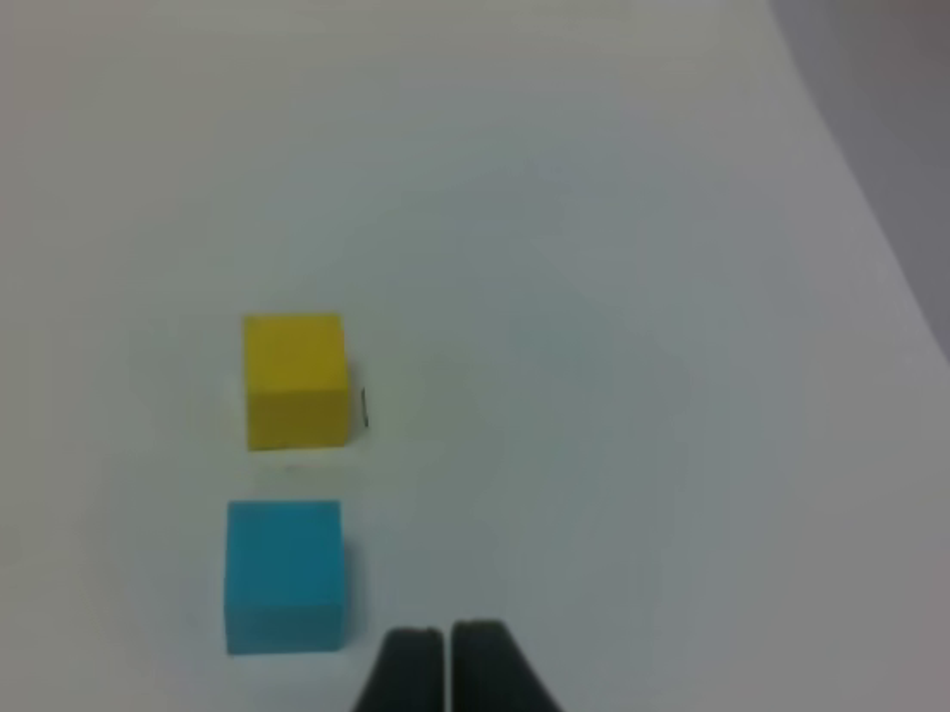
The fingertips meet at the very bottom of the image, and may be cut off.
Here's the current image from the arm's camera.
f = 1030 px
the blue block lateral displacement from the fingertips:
1.6 inches left.
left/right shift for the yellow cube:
1.6 inches left.
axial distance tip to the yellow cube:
10.4 inches.
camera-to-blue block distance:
13.5 inches.
